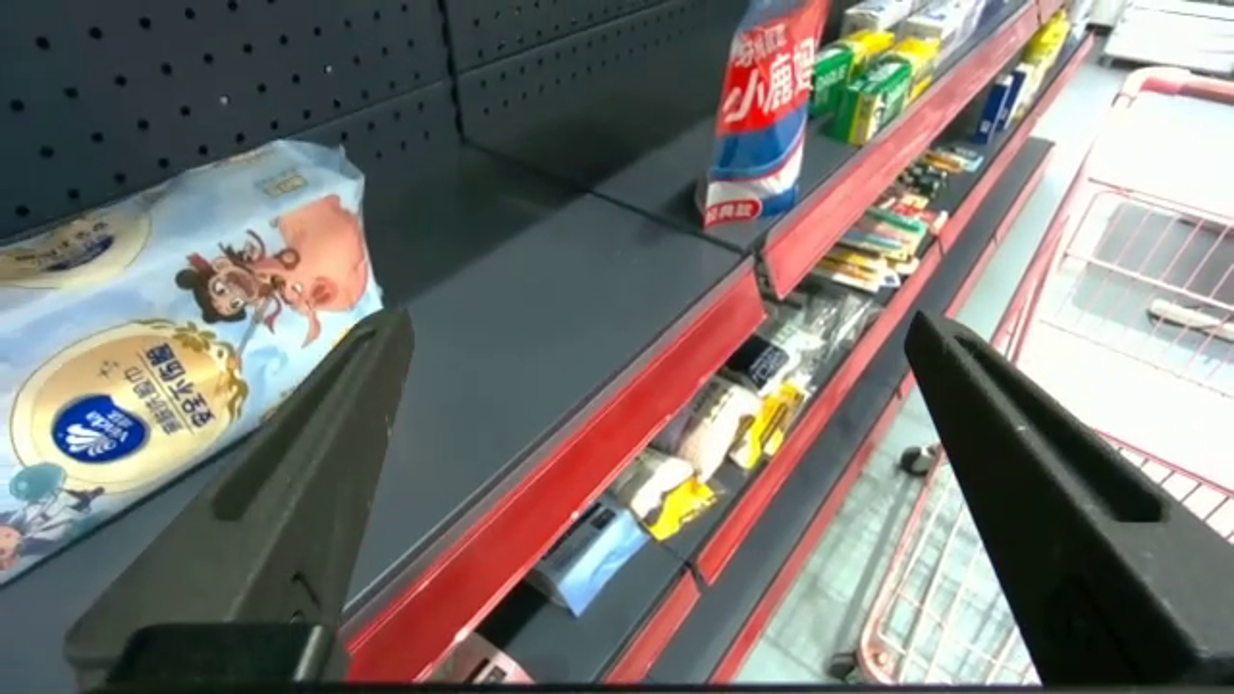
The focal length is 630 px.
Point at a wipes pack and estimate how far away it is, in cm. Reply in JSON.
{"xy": [182, 299], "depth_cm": 25.8}
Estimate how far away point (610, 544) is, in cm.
69.3
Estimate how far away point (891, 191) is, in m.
1.28
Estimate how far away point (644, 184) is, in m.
0.50
